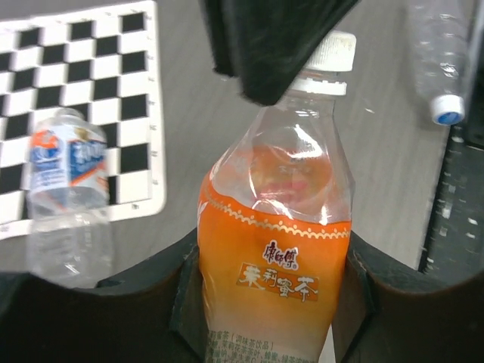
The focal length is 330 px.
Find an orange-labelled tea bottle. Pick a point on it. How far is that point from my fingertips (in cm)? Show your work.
Where the fingertips would meet: at (271, 222), depth: about 14.9 cm
Orange-labelled tea bottle: at (277, 188), depth: about 9.9 cm
Forward = object depth - fingertip depth = 9.9 - 14.9 = -5.0 cm
Right of the fingertips: about 0.3 cm
Down from the fingertips: about -1.6 cm
Straight-line distance = sqrt(forward^2 + right^2 + down^2) = sqrt((-5.0)^2 + 0.3^2 + (-1.6)^2) = 5.3 cm
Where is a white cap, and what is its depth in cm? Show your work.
Pixel: (446, 105)
Edge pixels: (446, 94), (446, 125)
Apparent span = 125 - 94 = 31 px
Actual span: about 3.4 cm
Depth = focal length * actual span / apparent span = 330 * 3.4 / 31 = 36.2 cm
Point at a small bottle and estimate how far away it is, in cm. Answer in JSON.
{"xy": [69, 247], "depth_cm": 29.8}
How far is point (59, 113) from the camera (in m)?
0.349
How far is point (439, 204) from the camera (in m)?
0.367
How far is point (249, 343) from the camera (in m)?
0.092
